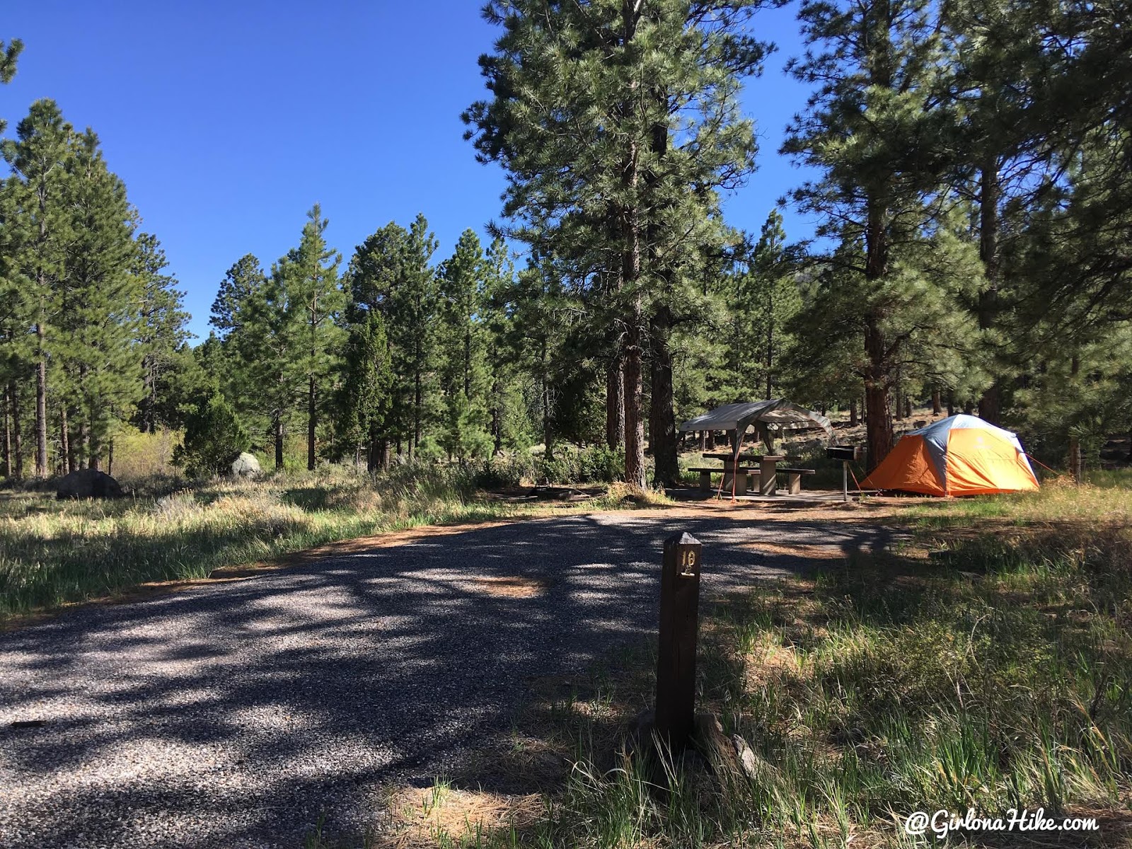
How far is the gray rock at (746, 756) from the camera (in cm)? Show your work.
Edge pixels: (733, 735), (756, 776)
True size ≈ 20.5 cm
Apparent size = √((756 - 733)² + (776 - 735)²) = 47 px
Focal length ≈ 640 px
Depth = focal length · true size / apparent size = 640 · 20.5 / 47 = 279.1 cm
